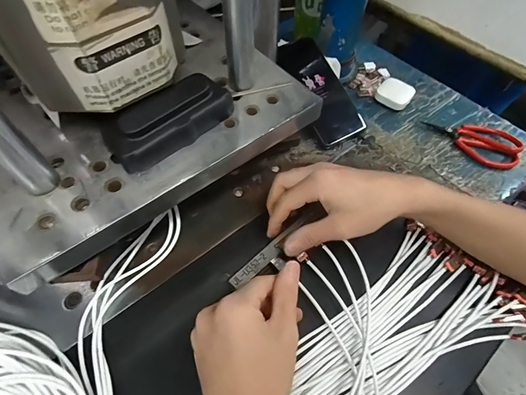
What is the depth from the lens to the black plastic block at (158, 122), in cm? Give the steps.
Opposite edges: (109, 151), (230, 92)
Real size across the line of sight ≈ 11.0 cm
Apparent size = √((230 − 109)² + (151 − 92)²) = 135 px
Focal length ≈ 310 px
Depth = focal length × real size ÷ apparent size = 310 × 11.0 ÷ 135 = 25.3 cm
